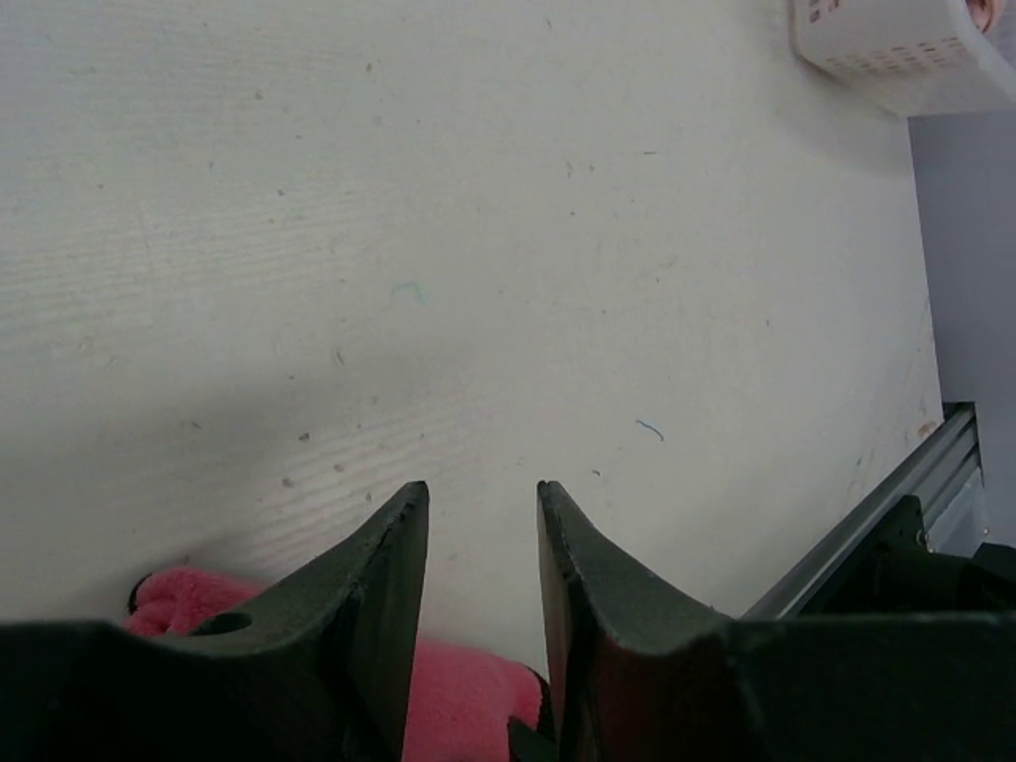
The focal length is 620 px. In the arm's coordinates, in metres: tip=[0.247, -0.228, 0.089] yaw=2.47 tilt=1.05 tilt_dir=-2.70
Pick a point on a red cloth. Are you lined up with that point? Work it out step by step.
Red cloth: at (467, 691)
Going straight down, the gripper lands at: (344, 465)
Gap right in the image: about 0.033 m
Gap up in the image: about -0.076 m
Image right, in the arm's axes = (cos(yaw), sin(yaw)) = (cos(2.47), sin(2.47)) = (-0.783, 0.622)
Image up, in the arm's axes = (-sin(yaw), cos(yaw)) = (-0.622, -0.783)
Move = gap right * image right + gap up * image up = 0.033 * (-0.783, 0.622) + (-0.076) * (-0.622, -0.783) = (0.021, 0.080) m
Target = tip + move = (0.247, -0.228) + (0.021, 0.080) = (0.268, -0.148) m
Distance to move = sqrt(0.021^2 + 0.080^2) = 0.083 m
Lined up (within 0.02 m)? 0.083 >= 0.02, so no
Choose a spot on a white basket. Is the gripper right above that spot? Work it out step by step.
White basket: at (915, 56)
Going straight down, the gripper lands at: (344, 465)
Gap right in the image: about 0.343 m
Gap up in the image: about 0.247 m
Image right, in the arm's axes = (cos(yaw), sin(yaw)) = (cos(2.47), sin(2.47)) = (-0.783, 0.622)
Image up, in the arm's axes = (-sin(yaw), cos(yaw)) = (-0.622, -0.783)
Move = gap right * image right + gap up * image up = 0.343 * (-0.783, 0.622) + 0.247 * (-0.622, -0.783) = (-0.422, 0.020) m
Target = tip + move = (0.247, -0.228) + (-0.422, 0.020) = (-0.175, -0.208) m
Distance to move = sqrt((-0.422)^2 + 0.020^2) = 0.422 m
Lined up (within 0.02 m)? 0.422 >= 0.02, so no
